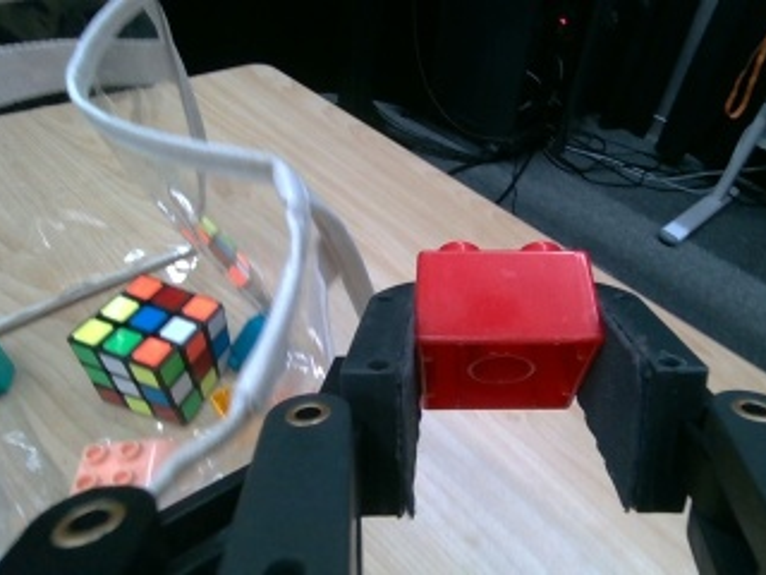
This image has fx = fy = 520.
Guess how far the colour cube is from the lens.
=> approximately 27.8 cm
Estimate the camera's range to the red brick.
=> approximately 8.6 cm
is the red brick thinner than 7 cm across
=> yes
